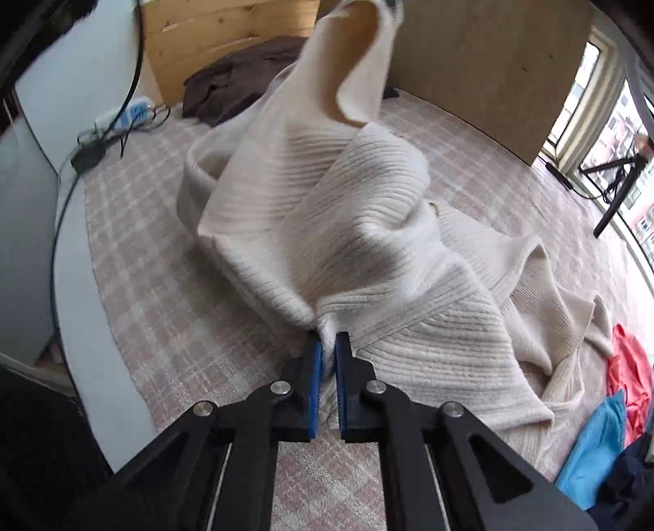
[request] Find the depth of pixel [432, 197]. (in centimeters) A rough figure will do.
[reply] 23 centimeters
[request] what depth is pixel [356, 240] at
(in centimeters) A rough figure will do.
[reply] 11 centimeters
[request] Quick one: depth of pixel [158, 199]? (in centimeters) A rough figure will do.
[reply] 22 centimeters
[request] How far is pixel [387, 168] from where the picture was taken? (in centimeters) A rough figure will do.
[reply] 11 centimeters
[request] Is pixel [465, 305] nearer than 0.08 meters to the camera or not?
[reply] No
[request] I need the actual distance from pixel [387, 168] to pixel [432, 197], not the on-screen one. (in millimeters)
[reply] 135 millimeters
